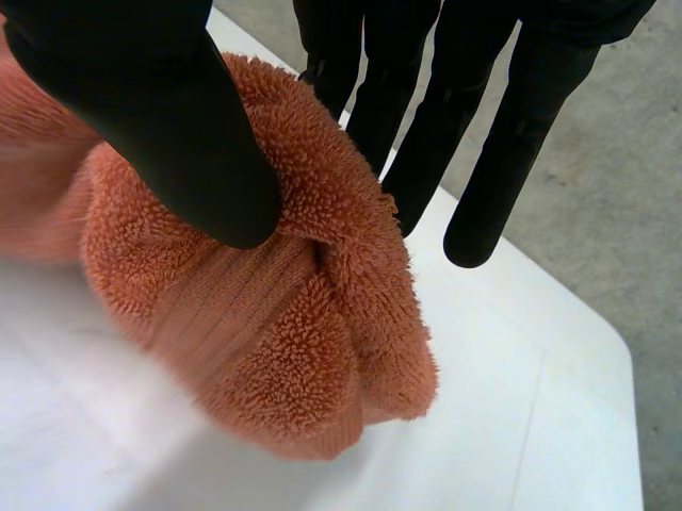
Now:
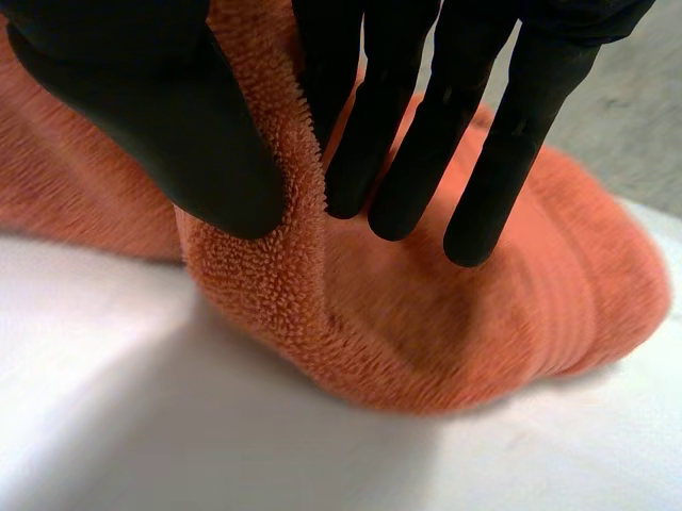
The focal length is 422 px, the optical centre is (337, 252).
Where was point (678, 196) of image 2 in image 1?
[588, 281]
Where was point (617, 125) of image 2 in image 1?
[551, 199]
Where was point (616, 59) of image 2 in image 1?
[564, 139]
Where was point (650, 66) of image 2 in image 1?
[592, 156]
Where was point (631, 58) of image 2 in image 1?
[577, 142]
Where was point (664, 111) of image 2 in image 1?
[594, 201]
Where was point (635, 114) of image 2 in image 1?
[569, 195]
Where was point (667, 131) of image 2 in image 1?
[593, 220]
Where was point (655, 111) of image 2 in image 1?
[587, 198]
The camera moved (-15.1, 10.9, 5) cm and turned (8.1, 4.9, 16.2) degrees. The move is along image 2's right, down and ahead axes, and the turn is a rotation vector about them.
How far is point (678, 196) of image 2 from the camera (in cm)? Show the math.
In image 1: (588, 281)
Lens distortion: small
Corrected for the turn = (588, 281) rotated by (-8.1, -4.9, -16.2) degrees = (550, 274)
Shift in x = 550 - 678 = -128 px
Pixels from centre = 550 - 337 = 213 px
Depth = (focal length · move right - pixels from centre · move ahead) / shift = (422 · (-15.1) - 213 · 5) / (-128) = (-6372.2 - 1065) / (-128) = -7437.2 / (-128) = 58.1 cm
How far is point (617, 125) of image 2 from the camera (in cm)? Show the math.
In image 1: (551, 199)
Lens distortion: small
Corrected for the turn = (551, 199) rotated by (-8.1, -4.9, -16.2) degrees = (491, 209)
Shift in x = 491 - 617 = -126 px
Pixels from centre = 491 - 337 = 154 px
Depth = (focal length · move right - pixels from centre · move ahead) / shift = (422 · (-15.1) - 154 · 5) / (-126) = (-6372.2 - 770) / (-126) = -7142.2 / (-126) = 56.7 cm
